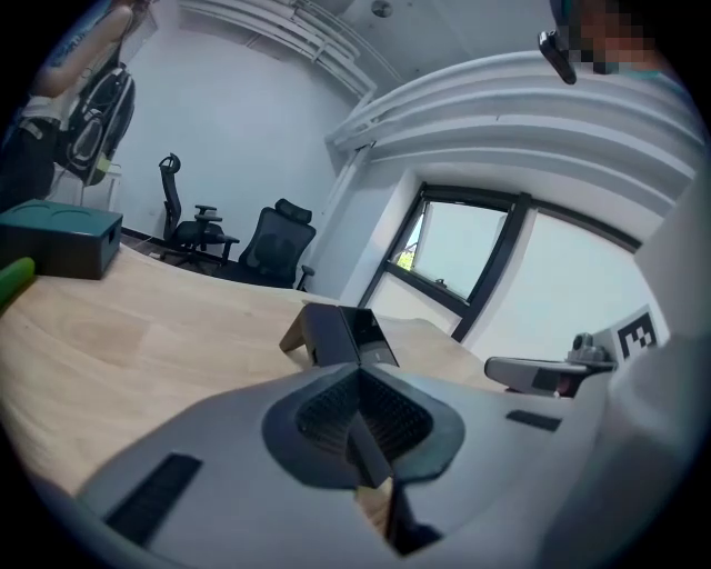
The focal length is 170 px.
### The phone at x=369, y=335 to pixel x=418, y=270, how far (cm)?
150.7

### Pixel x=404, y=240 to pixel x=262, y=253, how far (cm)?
122.4

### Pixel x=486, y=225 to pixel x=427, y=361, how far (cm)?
117.9

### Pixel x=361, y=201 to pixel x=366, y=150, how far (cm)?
58.4

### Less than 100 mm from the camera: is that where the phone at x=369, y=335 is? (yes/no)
no

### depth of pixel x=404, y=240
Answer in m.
1.483

